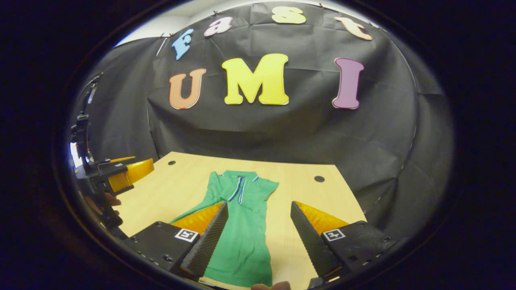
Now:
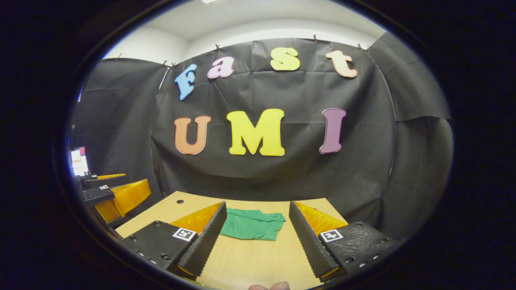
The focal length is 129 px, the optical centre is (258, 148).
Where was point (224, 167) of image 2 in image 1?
[219, 120]
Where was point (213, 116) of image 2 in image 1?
[209, 67]
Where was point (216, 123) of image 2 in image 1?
[211, 74]
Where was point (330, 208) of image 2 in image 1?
[340, 180]
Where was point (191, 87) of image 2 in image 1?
[187, 46]
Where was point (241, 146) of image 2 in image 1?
[238, 93]
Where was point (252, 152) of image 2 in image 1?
[250, 100]
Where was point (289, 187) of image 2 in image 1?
[294, 147]
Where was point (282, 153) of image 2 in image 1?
[286, 101]
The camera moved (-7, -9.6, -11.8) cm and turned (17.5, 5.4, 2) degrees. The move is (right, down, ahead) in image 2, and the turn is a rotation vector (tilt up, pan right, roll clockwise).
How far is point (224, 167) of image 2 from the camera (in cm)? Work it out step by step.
Match in image 1: (219, 120)
Lens distortion: too large to triangulate
Estimated depth ≈ 81.7 cm
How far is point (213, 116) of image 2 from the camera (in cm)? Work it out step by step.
Match in image 1: (209, 67)
Lens distortion: too large to triangulate
Estimated depth ≈ 80.1 cm
